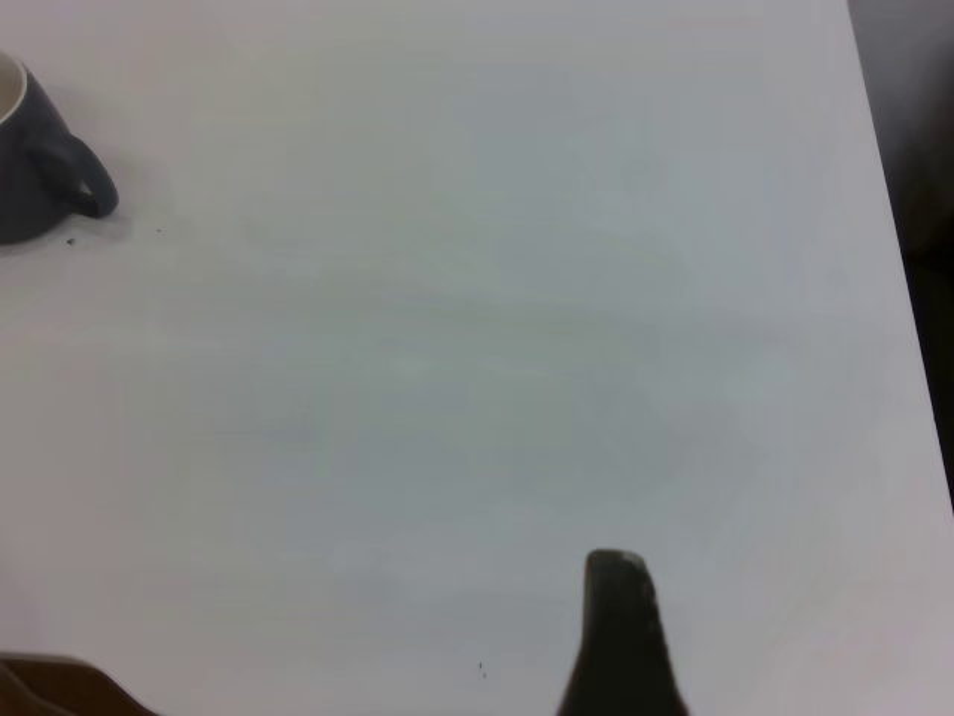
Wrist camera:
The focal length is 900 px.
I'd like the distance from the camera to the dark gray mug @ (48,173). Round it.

20 inches

